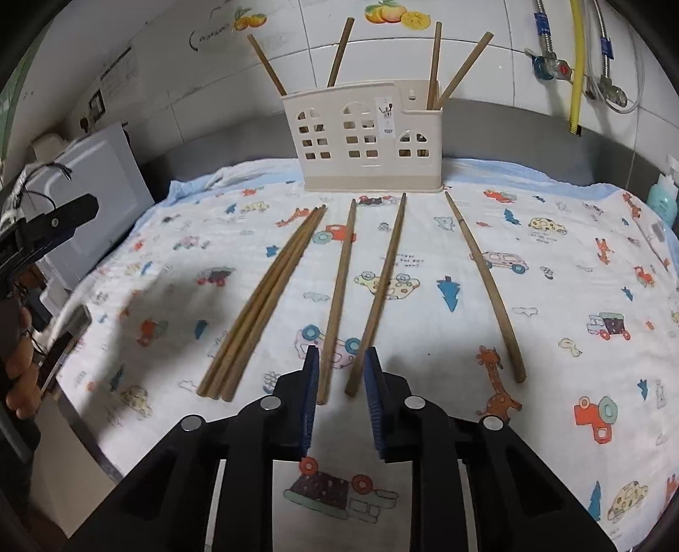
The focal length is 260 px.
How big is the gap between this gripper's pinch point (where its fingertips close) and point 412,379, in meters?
0.05

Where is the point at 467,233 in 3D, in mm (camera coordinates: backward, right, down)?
(-229, 126, -54)

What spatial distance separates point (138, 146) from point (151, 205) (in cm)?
19.4

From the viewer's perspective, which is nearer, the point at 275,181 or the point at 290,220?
the point at 290,220

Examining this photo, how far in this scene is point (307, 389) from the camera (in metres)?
0.09

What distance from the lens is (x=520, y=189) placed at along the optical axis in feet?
0.95

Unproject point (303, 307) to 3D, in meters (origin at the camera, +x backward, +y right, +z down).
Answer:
(-0.203, -0.028, 0.015)

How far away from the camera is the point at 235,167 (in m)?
0.43

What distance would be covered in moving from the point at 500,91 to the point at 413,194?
0.27 meters

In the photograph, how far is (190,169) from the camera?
1.541 ft

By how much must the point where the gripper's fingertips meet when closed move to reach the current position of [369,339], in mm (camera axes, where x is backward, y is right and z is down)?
(-41, 19, -3)

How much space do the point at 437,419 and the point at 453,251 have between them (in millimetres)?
182

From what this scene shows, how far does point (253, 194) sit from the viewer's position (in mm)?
388

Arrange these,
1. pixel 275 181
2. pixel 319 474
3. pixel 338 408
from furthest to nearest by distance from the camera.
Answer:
pixel 275 181, pixel 338 408, pixel 319 474

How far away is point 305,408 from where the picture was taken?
0.08 m

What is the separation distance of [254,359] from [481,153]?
43.4 centimetres

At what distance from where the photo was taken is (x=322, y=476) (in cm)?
11.4

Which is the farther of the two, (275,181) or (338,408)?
(275,181)

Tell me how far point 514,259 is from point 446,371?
0.13m

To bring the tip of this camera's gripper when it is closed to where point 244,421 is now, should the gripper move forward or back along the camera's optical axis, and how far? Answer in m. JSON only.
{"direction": "back", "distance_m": 0.061}

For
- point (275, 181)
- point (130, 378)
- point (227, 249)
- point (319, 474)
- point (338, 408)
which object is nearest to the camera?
point (319, 474)

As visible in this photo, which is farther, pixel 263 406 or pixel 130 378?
pixel 130 378

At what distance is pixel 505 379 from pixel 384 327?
3.55 inches

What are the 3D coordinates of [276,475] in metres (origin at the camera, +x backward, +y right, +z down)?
(-0.116, -0.035, 0.104)

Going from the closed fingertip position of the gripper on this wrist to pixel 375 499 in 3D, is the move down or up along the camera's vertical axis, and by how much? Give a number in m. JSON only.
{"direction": "down", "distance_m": 0.071}

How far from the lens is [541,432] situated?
0.10 metres

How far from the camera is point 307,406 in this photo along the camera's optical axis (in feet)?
0.28
